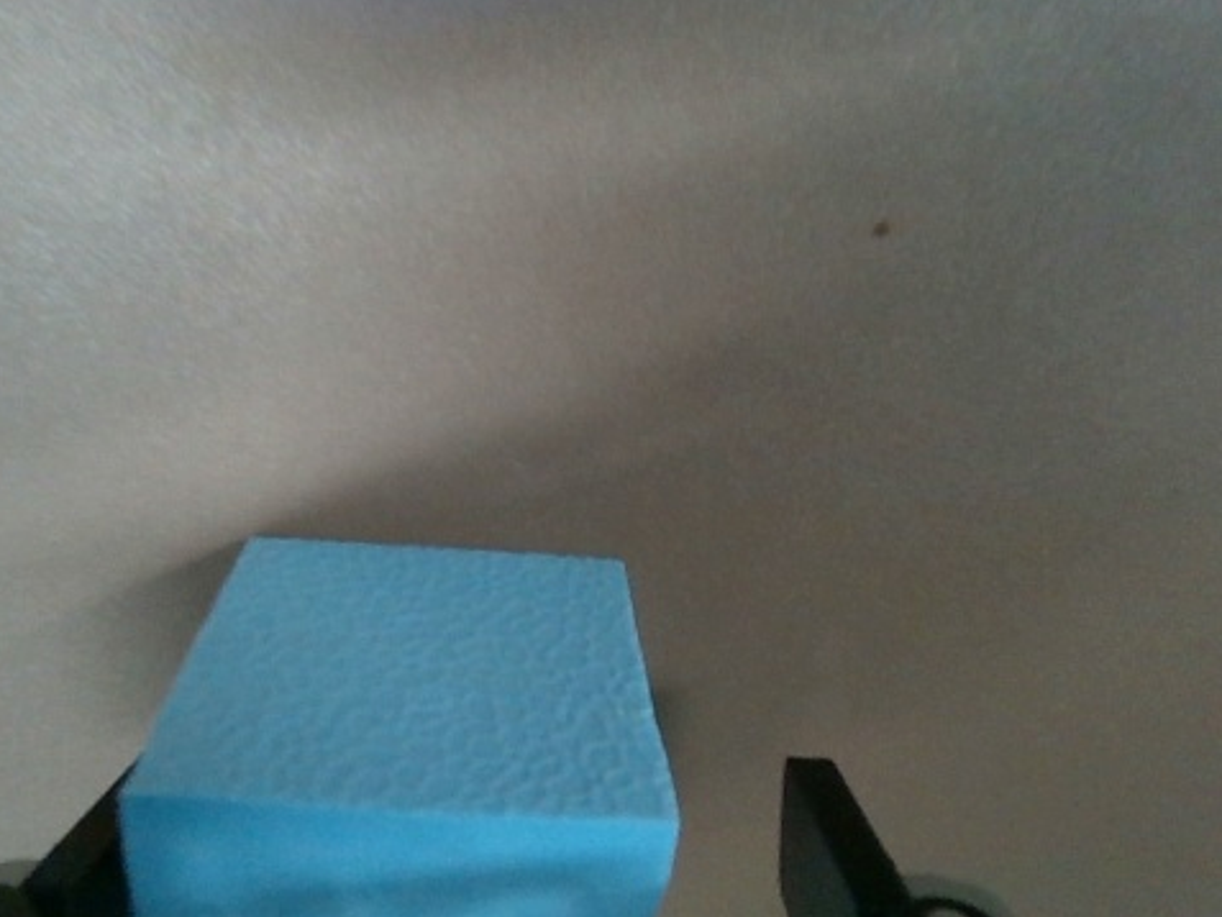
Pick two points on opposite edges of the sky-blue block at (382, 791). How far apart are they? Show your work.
Actual span ~ 5.9 cm
Endpoints: (124, 791), (672, 791)
Span in the image = 672 - 124 = 548 px
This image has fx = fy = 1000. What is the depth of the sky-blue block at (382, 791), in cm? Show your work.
Distance from the camera = focal length * actual span / span in the image = 1000 * 5.9 / 548 = 10.8 cm
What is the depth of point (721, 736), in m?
0.17
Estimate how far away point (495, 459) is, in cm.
14.7
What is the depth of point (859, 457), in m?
0.15
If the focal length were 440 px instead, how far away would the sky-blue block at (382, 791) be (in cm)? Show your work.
Distance from the camera = focal length * actual span / span in the image = 440 * 5.9 / 548 = 4.7 cm
